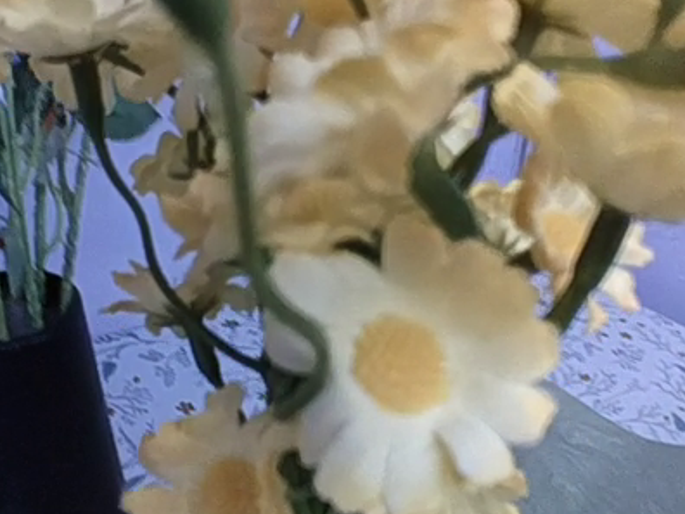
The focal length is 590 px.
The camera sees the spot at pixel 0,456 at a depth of 24 cm.
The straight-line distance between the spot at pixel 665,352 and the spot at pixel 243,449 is 72 cm.
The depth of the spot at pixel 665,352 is 65 cm.
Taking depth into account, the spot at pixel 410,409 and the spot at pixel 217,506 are 3 cm apart.
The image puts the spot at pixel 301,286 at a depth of 6 cm.
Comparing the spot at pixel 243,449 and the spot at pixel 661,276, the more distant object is the spot at pixel 661,276.
